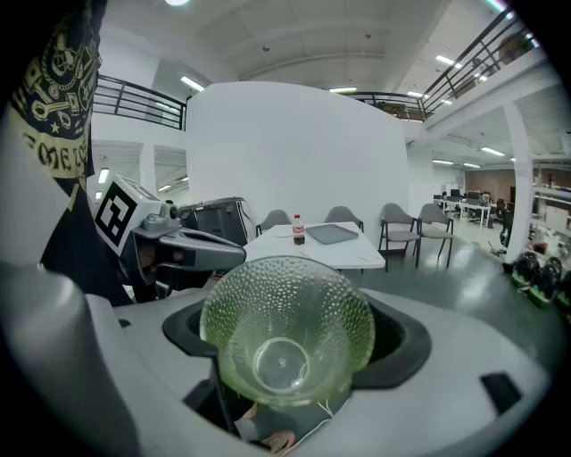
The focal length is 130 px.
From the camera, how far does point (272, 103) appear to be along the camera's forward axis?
1.697 m

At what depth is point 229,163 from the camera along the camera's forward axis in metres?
2.109

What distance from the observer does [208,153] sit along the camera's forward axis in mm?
2182

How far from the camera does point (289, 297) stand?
0.307 feet

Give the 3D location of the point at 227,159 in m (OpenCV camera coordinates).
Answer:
(-1.061, -1.156, 2.100)

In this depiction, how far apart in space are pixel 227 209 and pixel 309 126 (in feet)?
5.251

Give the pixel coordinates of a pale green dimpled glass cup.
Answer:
(286, 330)

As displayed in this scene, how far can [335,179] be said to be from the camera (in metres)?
1.755

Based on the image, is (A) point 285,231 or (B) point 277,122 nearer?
(A) point 285,231

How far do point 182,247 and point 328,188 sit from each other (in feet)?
6.201

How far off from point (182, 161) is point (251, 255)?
397.8 cm

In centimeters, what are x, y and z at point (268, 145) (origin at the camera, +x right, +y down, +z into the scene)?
(-31.7, -122.0, 188.0)

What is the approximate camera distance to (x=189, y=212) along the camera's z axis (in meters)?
1.757

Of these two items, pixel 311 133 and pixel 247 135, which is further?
pixel 247 135

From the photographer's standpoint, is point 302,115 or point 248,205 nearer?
point 302,115

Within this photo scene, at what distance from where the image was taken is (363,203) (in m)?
1.724

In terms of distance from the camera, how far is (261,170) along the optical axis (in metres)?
1.995

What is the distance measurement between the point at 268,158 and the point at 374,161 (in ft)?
5.020
